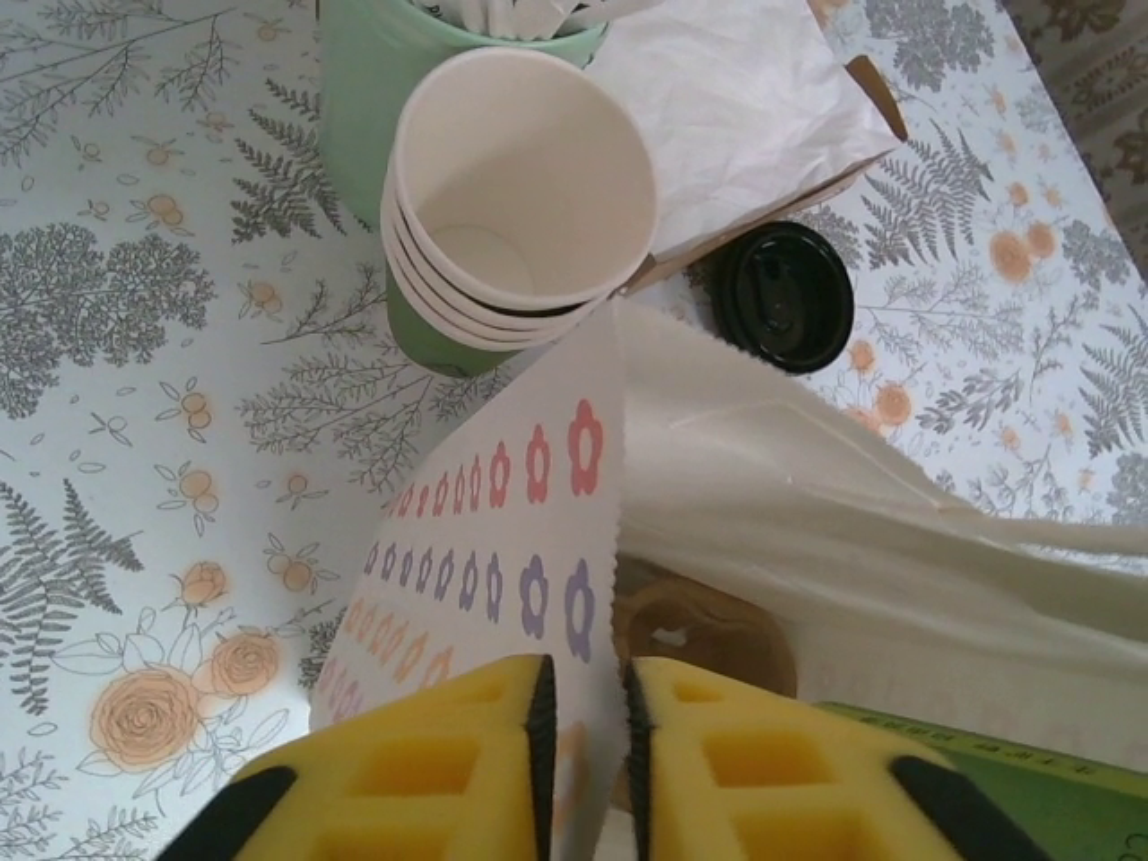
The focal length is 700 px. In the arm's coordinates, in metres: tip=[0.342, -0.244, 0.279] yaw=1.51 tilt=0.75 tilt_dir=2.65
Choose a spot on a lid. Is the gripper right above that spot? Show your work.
Lid: at (782, 291)
Going straight down, the gripper lands at: (396, 616)
Gap right in the image ~ 0.217 m
Gap up in the image ~ 0.186 m
Image right, in the arm's axes = (cos(yaw), sin(yaw)) = (cos(1.51), sin(1.51)) = (0.061, 0.998)
Image up, in the arm's axes = (-sin(yaw), cos(yaw)) = (-0.998, 0.061)
Move = gap right * image right + gap up * image up = 0.217 * (0.061, 0.998) + 0.186 * (-0.998, 0.061) = (-0.172, 0.228) m
Target = tip + move = (0.342, -0.244) + (-0.172, 0.228) = (0.170, -0.016) m
Distance to move = sqrt((-0.172)**2 + 0.228**2) = 0.286 m
Lined up (within 0.02 m)? 0.286 >= 0.02, so no
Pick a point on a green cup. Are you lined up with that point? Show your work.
Green cup: at (381, 43)
Going straight down, the gripper lands at: (396, 616)
Gap right in the image ~ -0.028 m
Gap up in the image ~ 0.196 m
Image right, in the arm's axes = (cos(yaw), sin(yaw)) = (cos(1.51), sin(1.51)) = (0.061, 0.998)
Image up, in the arm's axes = (-sin(yaw), cos(yaw)) = (-0.998, 0.061)
Move = gap right * image right + gap up * image up = -0.028 * (0.061, 0.998) + 0.196 * (-0.998, 0.061) = (-0.197, -0.016) m
Target = tip + move = (0.342, -0.244) + (-0.197, -0.016) = (0.145, -0.260) m
Distance to move = sqrt((-0.197)**2 + (-0.016)**2) = 0.198 m
Lined up (within 0.02 m)? 0.198 >= 0.02, so no
